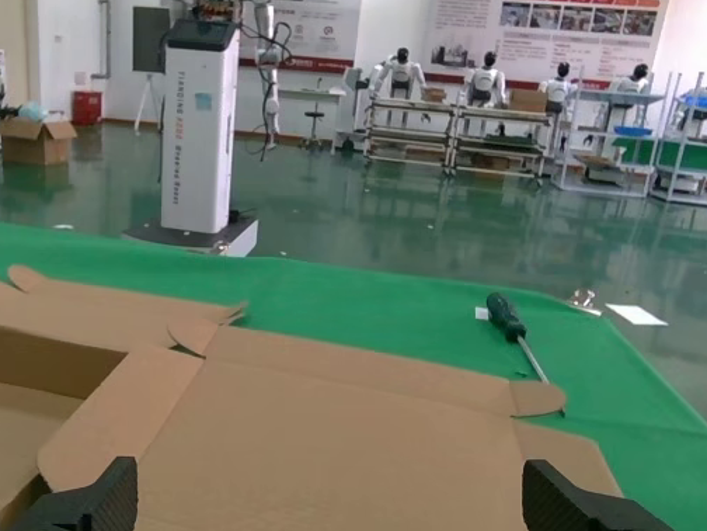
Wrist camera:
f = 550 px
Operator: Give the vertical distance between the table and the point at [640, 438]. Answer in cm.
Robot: 0 cm
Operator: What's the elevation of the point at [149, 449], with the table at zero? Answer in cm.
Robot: 6 cm
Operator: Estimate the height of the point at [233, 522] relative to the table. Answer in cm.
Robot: 5 cm
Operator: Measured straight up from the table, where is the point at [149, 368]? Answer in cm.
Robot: 7 cm
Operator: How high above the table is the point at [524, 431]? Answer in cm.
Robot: 6 cm
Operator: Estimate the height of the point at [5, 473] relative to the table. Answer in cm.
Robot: 0 cm
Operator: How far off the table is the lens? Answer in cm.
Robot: 28 cm
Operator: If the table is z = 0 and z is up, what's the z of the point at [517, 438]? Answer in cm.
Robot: 6 cm
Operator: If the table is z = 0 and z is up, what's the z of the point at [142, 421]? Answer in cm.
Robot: 6 cm
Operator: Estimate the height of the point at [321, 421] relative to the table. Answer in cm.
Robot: 6 cm
